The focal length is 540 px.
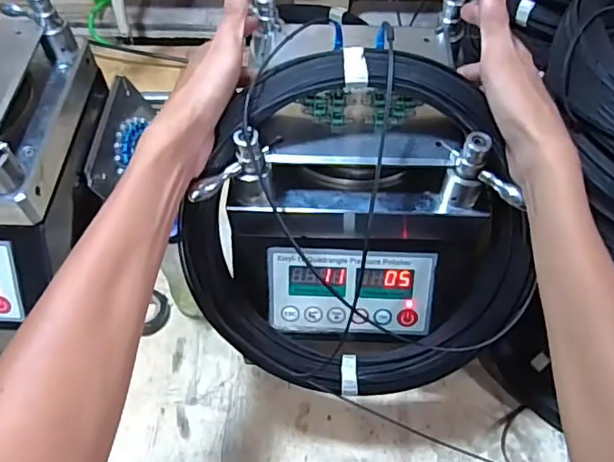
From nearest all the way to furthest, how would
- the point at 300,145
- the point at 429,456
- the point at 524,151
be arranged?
the point at 524,151, the point at 300,145, the point at 429,456

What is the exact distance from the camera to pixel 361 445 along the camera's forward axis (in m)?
0.575

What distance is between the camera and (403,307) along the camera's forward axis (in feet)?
1.676

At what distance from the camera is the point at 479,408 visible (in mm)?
596

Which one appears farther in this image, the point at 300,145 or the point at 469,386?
the point at 469,386

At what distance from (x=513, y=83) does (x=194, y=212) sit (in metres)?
0.258

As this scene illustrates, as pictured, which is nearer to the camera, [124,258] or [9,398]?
[9,398]

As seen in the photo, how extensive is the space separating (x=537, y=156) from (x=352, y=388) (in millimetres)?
253

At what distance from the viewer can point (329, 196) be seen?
457 millimetres

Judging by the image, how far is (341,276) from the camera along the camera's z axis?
50.1 centimetres

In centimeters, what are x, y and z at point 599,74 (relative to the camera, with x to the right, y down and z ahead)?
(21.2, -11.4, 39.3)

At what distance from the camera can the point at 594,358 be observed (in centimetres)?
31.8

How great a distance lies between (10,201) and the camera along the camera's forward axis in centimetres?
46.8

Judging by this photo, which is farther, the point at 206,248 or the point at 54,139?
the point at 54,139

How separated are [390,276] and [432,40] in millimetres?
227

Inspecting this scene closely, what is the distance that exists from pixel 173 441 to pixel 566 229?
44.9cm

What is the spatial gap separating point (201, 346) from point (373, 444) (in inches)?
8.86

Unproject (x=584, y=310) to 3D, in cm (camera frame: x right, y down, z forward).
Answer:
(16.8, 4.8, 32.9)

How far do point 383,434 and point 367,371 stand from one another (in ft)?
0.427

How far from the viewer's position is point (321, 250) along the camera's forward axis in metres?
0.493

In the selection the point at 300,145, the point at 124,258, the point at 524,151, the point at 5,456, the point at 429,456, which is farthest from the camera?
the point at 429,456

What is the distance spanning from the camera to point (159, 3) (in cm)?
101.6

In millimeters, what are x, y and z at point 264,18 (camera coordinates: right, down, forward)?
(-40, -203, 520)
